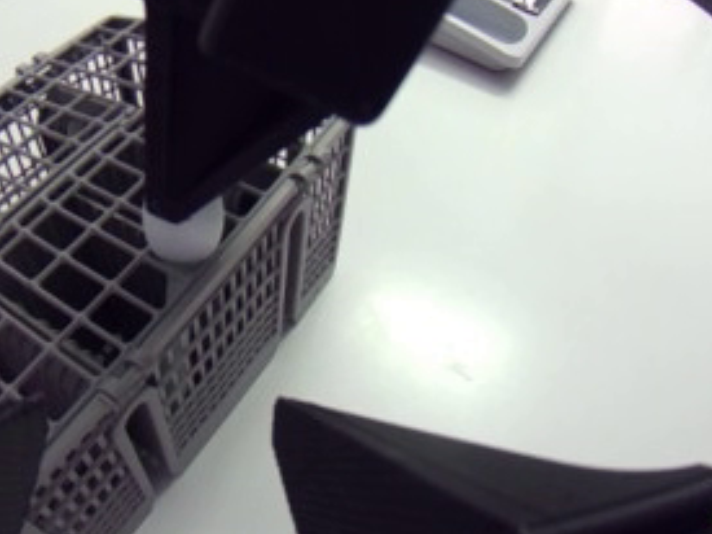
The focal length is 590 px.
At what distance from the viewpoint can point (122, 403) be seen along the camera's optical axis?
15.2 cm

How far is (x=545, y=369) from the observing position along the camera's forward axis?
313mm

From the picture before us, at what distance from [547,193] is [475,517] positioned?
1.232ft

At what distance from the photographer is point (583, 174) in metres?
0.42

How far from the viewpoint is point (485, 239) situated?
0.36 metres

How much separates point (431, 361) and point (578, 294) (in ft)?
0.37

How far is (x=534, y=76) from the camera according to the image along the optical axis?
0.50 metres

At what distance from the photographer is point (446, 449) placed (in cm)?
7.6

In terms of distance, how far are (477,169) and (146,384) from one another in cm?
30.1

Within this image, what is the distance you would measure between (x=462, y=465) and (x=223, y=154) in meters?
0.10

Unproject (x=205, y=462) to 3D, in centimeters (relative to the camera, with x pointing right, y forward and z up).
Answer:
(-6.5, 25.3, -9.0)

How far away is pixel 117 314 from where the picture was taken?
167 mm

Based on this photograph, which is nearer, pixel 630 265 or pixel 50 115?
pixel 50 115

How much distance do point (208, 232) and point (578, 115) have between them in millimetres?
402

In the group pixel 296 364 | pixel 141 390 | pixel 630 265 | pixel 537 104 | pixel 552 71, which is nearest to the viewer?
pixel 141 390

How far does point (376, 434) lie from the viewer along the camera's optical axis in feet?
0.27

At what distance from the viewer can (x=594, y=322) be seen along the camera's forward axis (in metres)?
0.34

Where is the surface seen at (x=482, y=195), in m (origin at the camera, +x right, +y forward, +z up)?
(0.087, 0.390, 0.046)

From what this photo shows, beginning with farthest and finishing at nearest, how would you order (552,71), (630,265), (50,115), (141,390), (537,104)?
(552,71) > (537,104) > (630,265) > (50,115) > (141,390)

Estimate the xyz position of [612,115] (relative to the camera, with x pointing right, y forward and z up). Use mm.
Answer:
(239, 482, 128)

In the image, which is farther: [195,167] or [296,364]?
[296,364]

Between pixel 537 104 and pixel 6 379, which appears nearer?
pixel 6 379

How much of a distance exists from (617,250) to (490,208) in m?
0.10
